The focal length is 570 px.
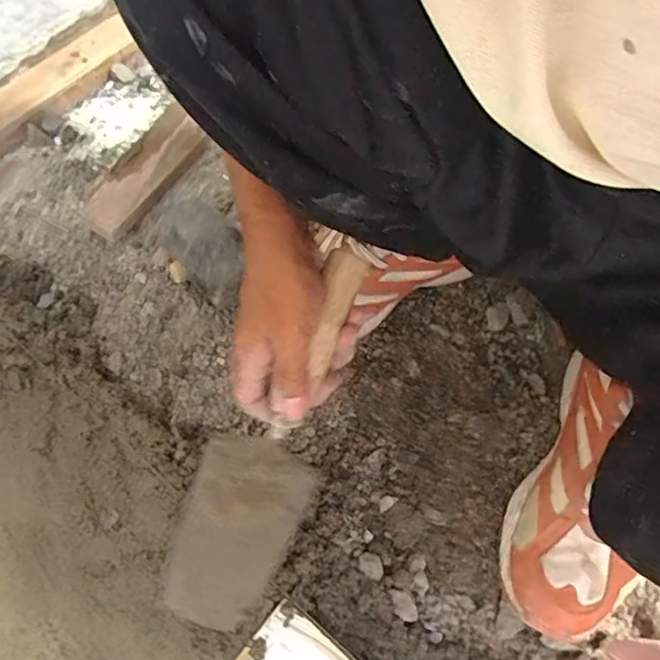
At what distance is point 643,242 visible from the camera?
0.946 feet

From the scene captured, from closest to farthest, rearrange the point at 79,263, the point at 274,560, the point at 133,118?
1. the point at 274,560
2. the point at 79,263
3. the point at 133,118

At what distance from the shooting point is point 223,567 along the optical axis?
0.420m

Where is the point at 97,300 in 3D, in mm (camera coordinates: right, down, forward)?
(-243, -31, 595)

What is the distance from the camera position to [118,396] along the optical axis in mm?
503

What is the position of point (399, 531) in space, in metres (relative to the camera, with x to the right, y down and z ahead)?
(0.060, 0.173, 0.489)

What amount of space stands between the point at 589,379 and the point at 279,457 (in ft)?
0.866

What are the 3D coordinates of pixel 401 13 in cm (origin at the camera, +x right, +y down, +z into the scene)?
(2.6, -11.6, 20.8)

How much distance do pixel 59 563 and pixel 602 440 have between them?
43.0 centimetres

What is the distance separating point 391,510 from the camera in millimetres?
500

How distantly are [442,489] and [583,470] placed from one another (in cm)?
12.3

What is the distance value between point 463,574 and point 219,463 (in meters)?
0.226

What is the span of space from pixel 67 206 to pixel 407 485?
19.46 inches

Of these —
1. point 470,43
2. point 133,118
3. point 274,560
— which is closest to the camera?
point 470,43

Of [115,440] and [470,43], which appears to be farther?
[115,440]

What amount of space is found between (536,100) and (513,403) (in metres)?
0.382

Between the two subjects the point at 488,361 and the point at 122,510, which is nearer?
the point at 122,510

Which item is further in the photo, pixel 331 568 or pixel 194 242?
pixel 194 242

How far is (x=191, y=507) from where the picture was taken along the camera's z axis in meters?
0.428

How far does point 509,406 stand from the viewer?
543 mm

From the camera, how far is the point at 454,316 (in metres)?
0.595

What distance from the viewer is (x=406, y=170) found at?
10.57 inches

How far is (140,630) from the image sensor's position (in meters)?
0.420
